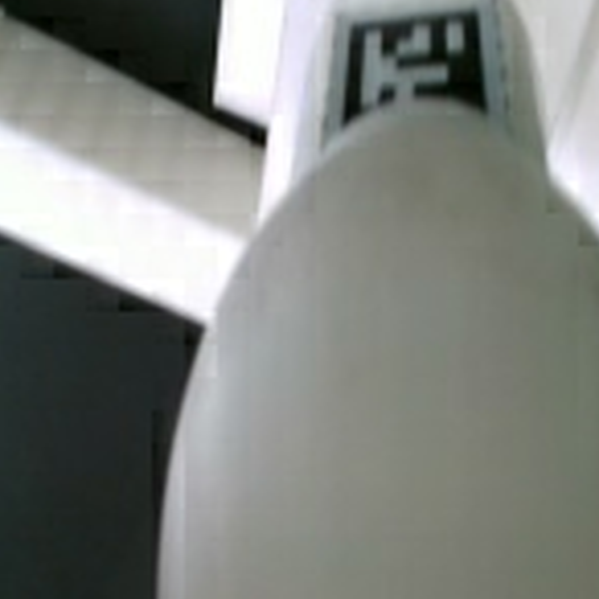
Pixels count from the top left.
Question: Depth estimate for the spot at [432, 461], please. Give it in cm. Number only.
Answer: 6.5

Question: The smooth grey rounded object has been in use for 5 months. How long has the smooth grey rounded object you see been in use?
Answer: 5 months

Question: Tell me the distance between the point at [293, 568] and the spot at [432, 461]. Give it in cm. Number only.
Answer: 1.5

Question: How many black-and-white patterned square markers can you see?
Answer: Just one

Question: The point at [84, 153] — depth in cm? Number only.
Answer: 17.6

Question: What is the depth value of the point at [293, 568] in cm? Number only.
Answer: 6.5

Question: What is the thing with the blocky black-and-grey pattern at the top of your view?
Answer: It looks like a printed square marker, like the tags used for visual tracking.

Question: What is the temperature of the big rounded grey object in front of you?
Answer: I can't tell its temperature from what I see.

